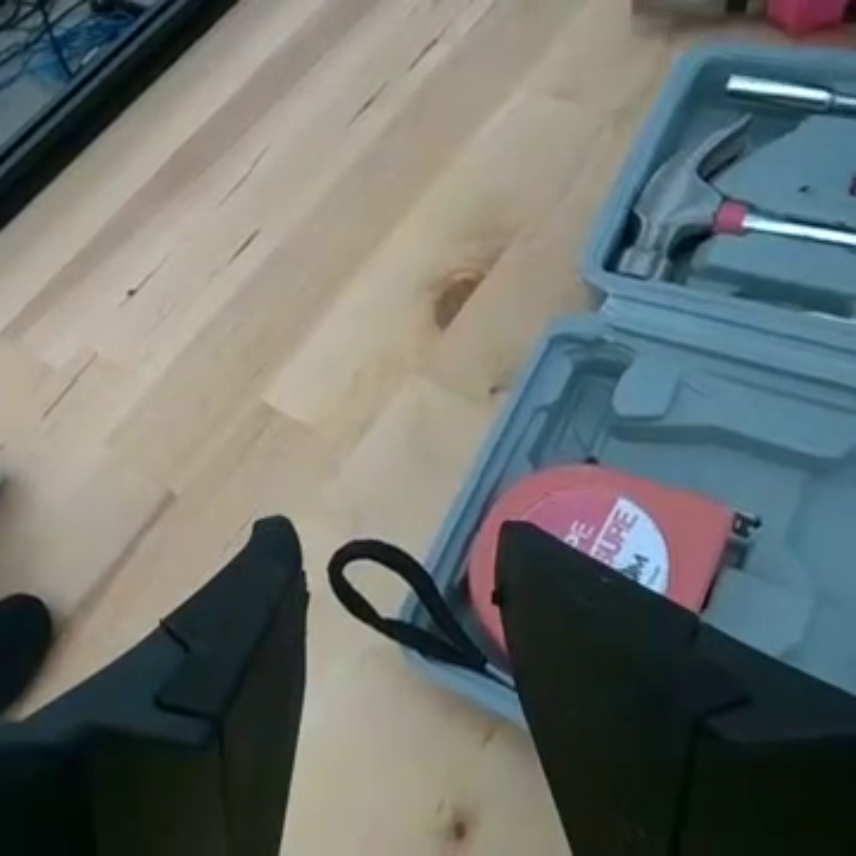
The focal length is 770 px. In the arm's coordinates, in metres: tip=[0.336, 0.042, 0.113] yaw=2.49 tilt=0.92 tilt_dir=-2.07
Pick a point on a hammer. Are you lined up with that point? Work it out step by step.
Hammer: pixel (685, 210)
Going straight down, the gripper lands at: (460, 736)
Offset right in the image ≈ 0.090 m
Offset up in the image ≈ 0.157 m
Image right, in the arm's axes = (cos(yaw), sin(yaw)) = (cos(2.49), sin(2.49)) = (-0.795, 0.606)
Image up, in the arm's axes = (-sin(yaw), cos(yaw)) = (-0.606, -0.795)
Move = offset right × image right + offset up × image up = 0.090 × (-0.795, 0.606) + 0.157 × (-0.606, -0.795) = (-0.167, -0.070) m
New position = tip + move = (0.336, 0.042) + (-0.167, -0.070) = (0.169, -0.028) m
Length of the move = √((-0.167)² + (-0.070)²) = 0.181 m
Lined up (within 0.02 m)? 0.181 ≥ 0.02, so no
